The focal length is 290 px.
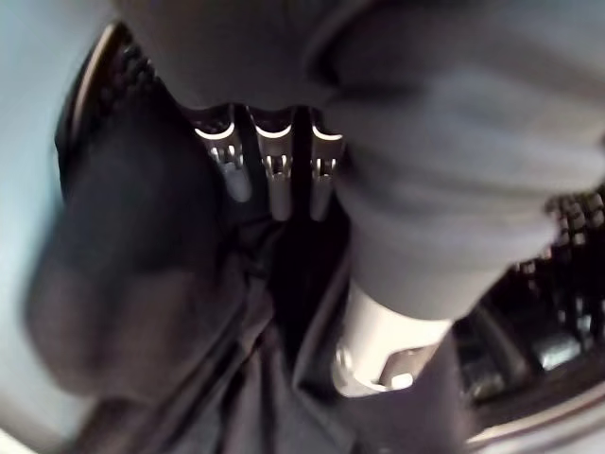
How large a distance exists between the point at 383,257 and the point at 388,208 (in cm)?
1.2

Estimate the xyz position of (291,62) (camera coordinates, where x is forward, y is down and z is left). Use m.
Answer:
(0.061, -0.038, 0.004)

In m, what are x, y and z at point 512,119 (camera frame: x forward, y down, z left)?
(0.048, -0.020, -0.033)

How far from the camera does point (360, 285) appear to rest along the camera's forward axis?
7.6 centimetres

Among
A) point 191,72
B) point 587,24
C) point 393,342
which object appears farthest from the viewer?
point 393,342

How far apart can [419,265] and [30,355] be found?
13.3 centimetres

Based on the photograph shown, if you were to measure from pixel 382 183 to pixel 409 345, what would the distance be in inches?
2.13

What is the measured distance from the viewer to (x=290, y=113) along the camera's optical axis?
0.088 metres

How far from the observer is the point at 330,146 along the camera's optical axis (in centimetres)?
9.6

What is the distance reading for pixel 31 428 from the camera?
118 mm

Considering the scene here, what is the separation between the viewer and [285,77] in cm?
6.6

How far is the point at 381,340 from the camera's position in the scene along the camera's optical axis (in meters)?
0.088

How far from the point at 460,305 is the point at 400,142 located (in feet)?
0.144

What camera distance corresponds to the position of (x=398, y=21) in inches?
1.86

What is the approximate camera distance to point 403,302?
2.91 inches

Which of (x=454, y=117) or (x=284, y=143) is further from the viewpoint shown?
(x=284, y=143)

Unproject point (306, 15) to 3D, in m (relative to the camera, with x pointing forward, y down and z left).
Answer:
(0.054, -0.042, 0.000)

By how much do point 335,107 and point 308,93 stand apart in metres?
0.011

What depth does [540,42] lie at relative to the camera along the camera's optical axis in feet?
0.152

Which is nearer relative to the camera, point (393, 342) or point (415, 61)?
point (415, 61)

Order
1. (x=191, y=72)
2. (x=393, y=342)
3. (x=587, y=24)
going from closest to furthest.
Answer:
(x=587, y=24) → (x=191, y=72) → (x=393, y=342)

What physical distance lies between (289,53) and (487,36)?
35 millimetres
